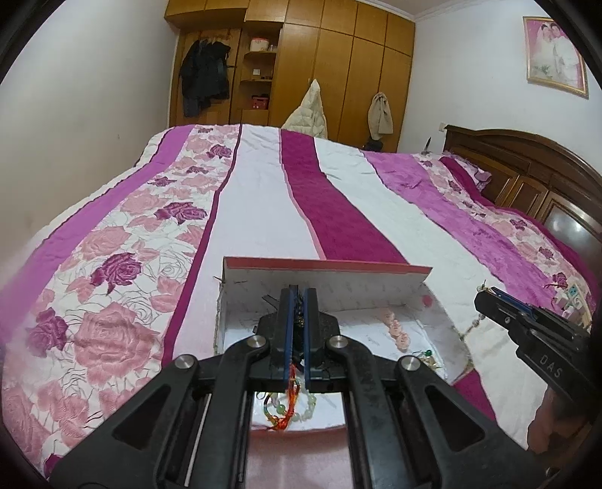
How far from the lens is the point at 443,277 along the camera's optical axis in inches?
15.86

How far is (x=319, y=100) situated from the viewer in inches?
83.08

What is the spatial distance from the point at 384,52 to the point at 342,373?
3058mm

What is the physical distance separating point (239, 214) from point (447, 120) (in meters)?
2.219

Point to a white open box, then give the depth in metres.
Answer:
(339,280), 0.272 metres

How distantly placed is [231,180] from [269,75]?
2.460 meters

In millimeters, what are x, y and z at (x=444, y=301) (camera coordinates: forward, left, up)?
(338, -260, -109)

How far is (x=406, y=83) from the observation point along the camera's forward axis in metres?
2.104

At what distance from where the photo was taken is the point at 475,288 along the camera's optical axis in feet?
1.236

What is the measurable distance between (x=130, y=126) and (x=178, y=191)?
2007mm

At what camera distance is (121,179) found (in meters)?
0.632

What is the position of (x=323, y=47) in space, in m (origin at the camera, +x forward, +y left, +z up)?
(1.848, -0.290, 2.070)

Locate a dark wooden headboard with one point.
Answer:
(527, 169)

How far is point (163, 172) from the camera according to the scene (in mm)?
694

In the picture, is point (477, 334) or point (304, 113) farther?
point (304, 113)

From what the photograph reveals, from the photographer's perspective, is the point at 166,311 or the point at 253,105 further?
the point at 253,105

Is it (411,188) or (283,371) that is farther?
(411,188)

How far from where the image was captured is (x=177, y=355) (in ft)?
0.658

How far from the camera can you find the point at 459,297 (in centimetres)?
34.9

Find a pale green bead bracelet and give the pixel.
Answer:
(309, 410)
